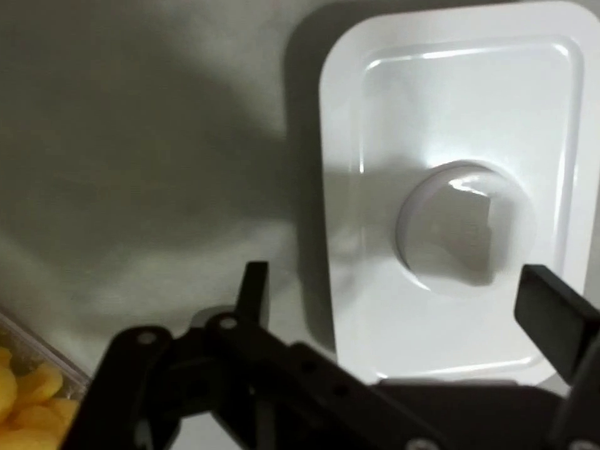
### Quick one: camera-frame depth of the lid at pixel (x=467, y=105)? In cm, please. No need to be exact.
It's about 19 cm away.

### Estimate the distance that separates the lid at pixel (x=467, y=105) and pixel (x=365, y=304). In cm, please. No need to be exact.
Roughly 10 cm in a straight line.

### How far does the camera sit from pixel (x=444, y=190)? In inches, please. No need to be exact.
I'd say 8 in.

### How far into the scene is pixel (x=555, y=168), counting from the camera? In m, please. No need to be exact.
0.20 m from the camera.

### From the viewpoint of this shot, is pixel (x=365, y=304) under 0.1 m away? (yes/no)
No.

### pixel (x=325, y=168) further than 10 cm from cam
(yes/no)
Yes.

